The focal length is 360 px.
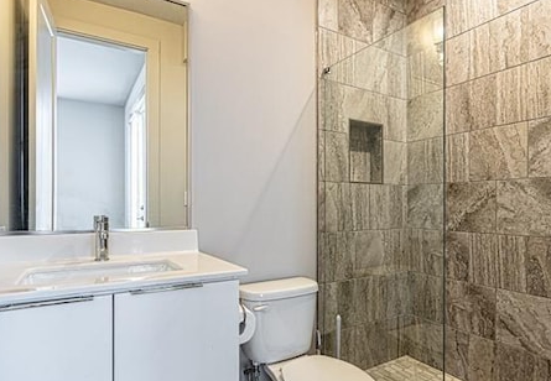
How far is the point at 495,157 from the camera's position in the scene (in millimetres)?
2108

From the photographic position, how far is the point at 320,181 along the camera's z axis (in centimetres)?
215

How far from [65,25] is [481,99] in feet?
7.24

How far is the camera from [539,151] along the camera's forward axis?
6.34ft

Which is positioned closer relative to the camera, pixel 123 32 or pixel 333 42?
pixel 123 32

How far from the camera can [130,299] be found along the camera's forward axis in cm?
111

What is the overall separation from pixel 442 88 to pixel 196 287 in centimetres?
158

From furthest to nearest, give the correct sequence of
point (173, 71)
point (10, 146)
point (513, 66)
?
point (513, 66)
point (173, 71)
point (10, 146)

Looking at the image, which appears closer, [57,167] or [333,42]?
[57,167]

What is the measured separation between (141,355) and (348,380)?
32.9 inches

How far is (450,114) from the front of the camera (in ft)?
7.68

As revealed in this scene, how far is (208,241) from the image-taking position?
1.77 metres

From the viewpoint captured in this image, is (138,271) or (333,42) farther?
(333,42)

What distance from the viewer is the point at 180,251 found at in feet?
5.45

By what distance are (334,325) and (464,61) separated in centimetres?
178

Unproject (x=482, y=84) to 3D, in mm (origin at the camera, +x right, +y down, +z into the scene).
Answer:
(1210, -622, 2175)

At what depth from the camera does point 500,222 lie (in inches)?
82.0

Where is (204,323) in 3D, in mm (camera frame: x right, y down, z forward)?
(-245, 459, 1245)

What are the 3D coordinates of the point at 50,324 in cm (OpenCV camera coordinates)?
(-63, 38, 100)

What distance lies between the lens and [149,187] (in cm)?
163

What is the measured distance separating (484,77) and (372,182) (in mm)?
901

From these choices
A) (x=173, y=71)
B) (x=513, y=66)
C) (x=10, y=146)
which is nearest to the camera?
(x=10, y=146)

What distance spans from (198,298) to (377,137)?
4.66 feet
